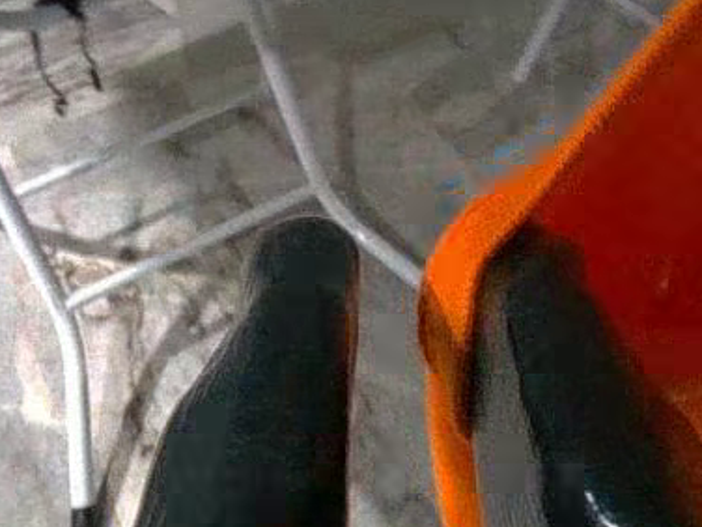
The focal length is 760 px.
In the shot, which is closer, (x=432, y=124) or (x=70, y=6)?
(x=70, y=6)

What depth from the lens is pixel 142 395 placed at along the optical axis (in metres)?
0.913

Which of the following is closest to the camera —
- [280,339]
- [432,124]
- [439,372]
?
[280,339]

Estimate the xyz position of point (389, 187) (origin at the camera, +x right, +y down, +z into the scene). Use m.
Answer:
(0.055, -0.108, 1.078)

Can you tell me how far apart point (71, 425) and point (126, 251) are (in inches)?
11.68

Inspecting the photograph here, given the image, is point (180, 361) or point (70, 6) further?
point (180, 361)

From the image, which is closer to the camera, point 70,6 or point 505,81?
point 70,6

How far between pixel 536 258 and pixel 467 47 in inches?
49.15

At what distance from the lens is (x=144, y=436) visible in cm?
88.1

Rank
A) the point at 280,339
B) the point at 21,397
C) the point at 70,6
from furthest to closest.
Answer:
the point at 21,397 > the point at 70,6 > the point at 280,339

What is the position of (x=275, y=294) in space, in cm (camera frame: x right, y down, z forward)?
(-0.8, 0.3, 7.8)

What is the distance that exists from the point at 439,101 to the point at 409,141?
0.100 meters

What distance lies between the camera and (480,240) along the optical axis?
0.090m

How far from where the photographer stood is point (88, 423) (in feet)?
2.727

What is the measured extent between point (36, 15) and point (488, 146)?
2.111ft

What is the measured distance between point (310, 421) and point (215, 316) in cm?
92.7

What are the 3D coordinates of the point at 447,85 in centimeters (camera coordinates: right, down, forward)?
(15.6, -28.8, 120.9)

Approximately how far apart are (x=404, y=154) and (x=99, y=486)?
1.990 feet

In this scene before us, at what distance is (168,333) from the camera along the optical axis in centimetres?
96.3

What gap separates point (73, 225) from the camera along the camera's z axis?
3.572ft

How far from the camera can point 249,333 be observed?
0.073 meters

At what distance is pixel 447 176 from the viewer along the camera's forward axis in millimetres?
1085

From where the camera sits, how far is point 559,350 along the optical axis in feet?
0.226
